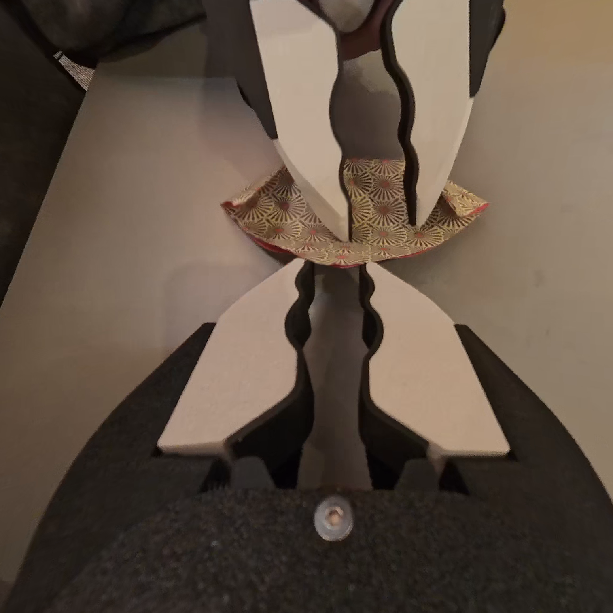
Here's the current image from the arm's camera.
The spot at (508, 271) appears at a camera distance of 16.2 cm.
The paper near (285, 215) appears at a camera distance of 17.4 cm.
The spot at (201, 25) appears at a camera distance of 22.6 cm.
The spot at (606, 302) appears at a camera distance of 15.2 cm.
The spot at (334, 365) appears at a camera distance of 15.9 cm.
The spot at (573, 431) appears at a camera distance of 14.0 cm.
